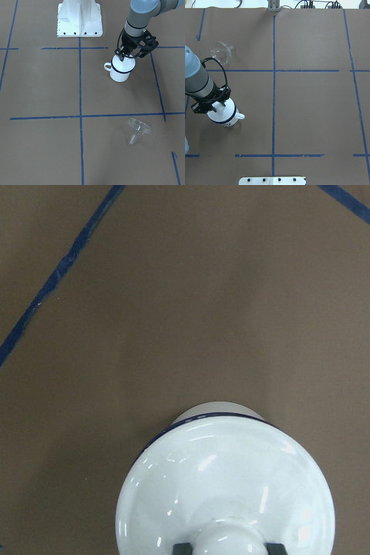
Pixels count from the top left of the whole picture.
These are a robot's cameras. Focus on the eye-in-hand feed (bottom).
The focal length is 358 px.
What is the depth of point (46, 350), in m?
0.287
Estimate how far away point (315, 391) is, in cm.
28.3
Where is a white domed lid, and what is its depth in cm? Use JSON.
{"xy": [227, 485], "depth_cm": 16.6}
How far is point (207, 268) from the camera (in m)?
0.281
